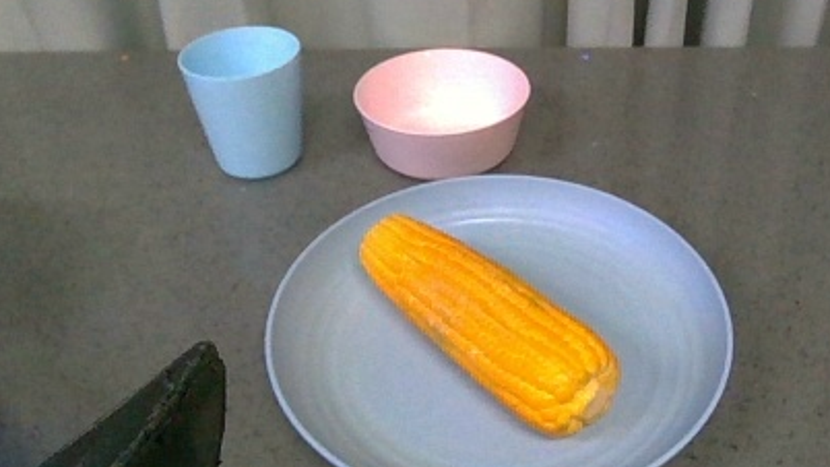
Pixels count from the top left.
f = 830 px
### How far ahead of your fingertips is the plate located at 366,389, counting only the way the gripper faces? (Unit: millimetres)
The plate located at 366,389 is 207 mm ahead.

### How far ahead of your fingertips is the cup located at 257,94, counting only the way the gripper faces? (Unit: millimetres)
The cup located at 257,94 is 386 mm ahead.

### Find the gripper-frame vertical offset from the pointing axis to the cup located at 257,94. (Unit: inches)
The TCP, moving up or down in the tool frame to center on the cup located at 257,94, needs to go 5.5 in down.

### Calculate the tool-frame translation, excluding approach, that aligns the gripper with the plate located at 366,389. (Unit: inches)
Move 2.7 in to the left and 8.2 in down.

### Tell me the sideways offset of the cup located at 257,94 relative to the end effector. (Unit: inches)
Just about 6.1 in to the left.

